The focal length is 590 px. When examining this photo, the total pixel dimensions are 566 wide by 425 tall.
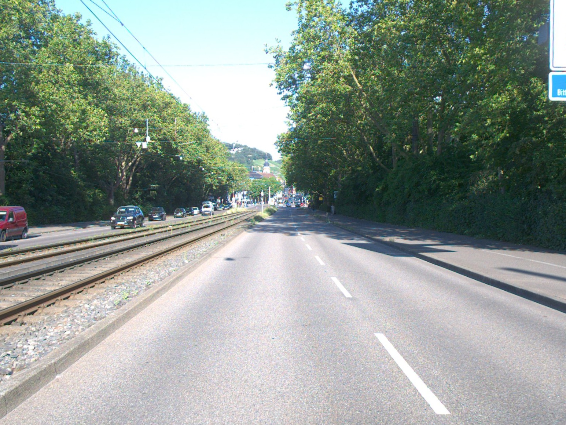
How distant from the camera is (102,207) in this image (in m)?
68.5

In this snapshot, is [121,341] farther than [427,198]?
No

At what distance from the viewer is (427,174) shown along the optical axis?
123ft

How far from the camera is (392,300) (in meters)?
9.89

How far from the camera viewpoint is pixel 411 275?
13.7m

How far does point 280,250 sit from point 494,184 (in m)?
12.2

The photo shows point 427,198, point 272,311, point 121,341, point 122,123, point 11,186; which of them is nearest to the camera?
point 121,341

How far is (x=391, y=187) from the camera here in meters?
45.9

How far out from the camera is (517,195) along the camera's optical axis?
21.7 metres

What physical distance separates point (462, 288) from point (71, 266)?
8.91 m

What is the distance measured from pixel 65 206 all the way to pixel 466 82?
44.2 metres

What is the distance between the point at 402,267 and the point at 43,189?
43404 mm

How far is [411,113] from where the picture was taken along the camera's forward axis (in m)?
36.9

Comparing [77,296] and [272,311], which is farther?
[77,296]

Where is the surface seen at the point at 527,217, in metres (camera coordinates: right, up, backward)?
(8.86, -0.17, -21.33)

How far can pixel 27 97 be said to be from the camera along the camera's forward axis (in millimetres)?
36855

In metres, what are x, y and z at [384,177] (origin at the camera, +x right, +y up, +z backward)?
(8.60, 2.80, -49.84)

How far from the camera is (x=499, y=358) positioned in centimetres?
616

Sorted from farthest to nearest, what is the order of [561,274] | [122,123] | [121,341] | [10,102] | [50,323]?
1. [122,123]
2. [10,102]
3. [561,274]
4. [50,323]
5. [121,341]

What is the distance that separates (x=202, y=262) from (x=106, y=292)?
6289 millimetres

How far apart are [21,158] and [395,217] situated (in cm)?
3041

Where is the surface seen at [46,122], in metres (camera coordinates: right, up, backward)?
(-15.92, 5.75, -40.00)
